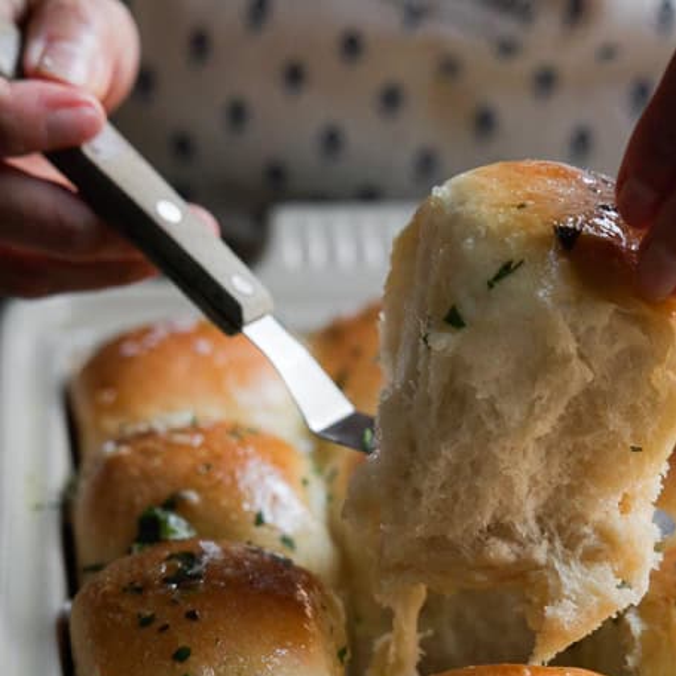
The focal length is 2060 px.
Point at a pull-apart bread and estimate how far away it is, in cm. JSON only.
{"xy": [525, 406], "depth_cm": 40.8}
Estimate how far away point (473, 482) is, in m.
0.420
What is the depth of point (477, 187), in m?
0.410
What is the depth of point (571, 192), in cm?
41.2
